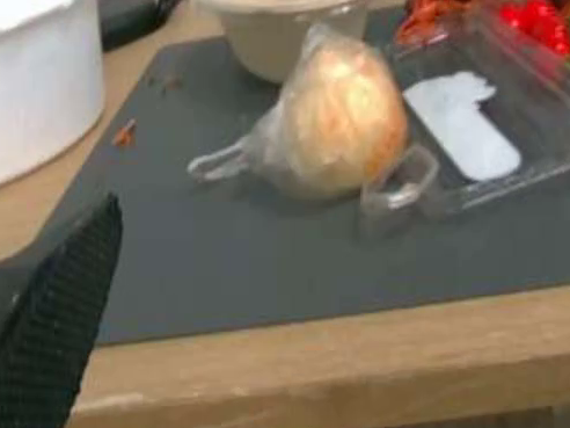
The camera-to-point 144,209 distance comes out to fourteen inches.
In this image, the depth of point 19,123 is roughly sixteen inches.
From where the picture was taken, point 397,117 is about thirteen inches away.
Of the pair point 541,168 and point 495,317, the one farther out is point 541,168.
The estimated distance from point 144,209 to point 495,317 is nine inches.
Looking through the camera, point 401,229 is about twelve inches away.
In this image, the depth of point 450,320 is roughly nine inches.
